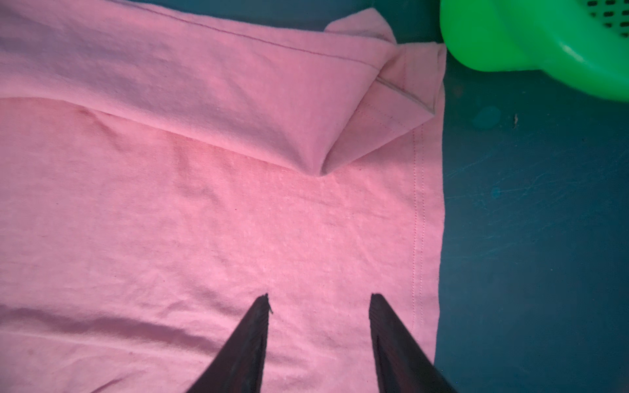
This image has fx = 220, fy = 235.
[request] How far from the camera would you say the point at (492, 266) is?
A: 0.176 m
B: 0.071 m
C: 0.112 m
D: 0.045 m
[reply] A: 0.176 m
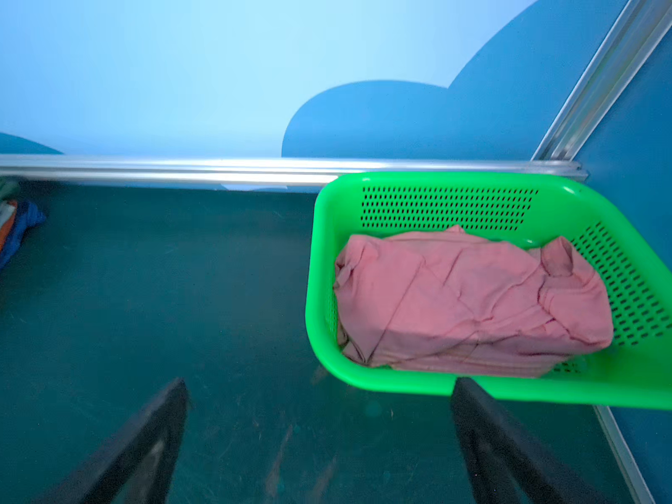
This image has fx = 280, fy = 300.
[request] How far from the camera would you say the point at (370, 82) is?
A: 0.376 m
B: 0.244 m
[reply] A: 0.376 m
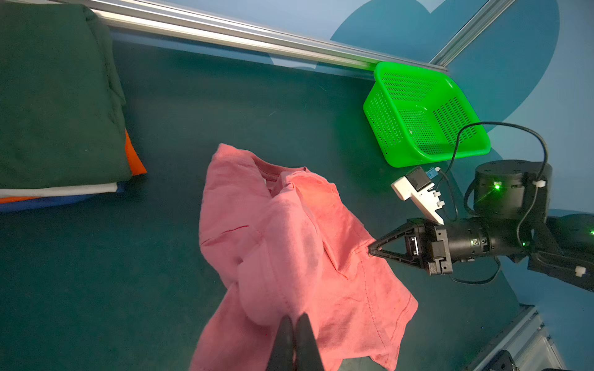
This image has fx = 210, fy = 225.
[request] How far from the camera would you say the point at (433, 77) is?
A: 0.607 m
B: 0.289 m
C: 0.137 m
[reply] A: 0.607 m
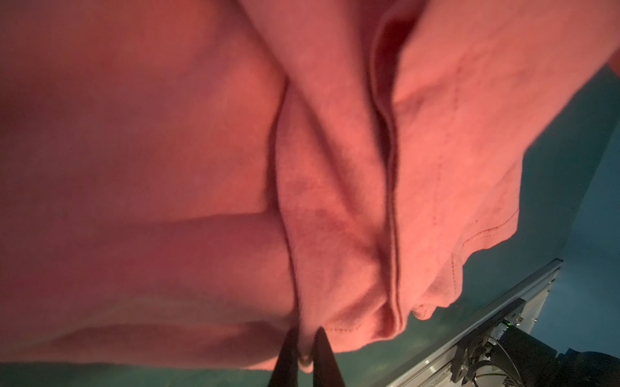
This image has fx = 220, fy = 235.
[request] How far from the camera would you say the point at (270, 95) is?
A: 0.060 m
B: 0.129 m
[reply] A: 0.060 m
